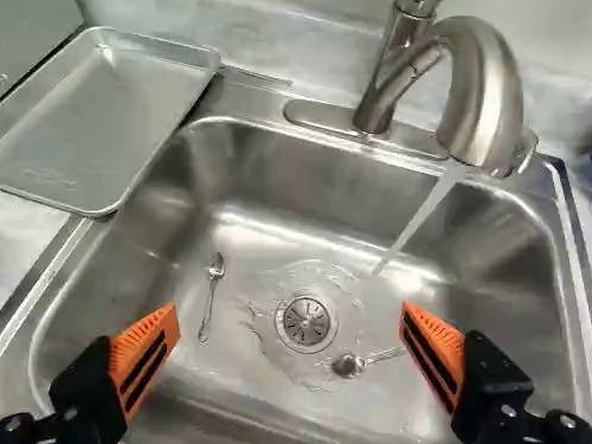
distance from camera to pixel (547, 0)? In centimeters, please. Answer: 35.9
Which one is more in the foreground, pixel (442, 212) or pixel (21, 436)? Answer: pixel (21, 436)
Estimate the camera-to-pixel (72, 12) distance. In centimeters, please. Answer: 43.8
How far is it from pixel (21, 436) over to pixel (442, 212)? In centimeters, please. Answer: 50.5
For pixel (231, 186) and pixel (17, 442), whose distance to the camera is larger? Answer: pixel (231, 186)
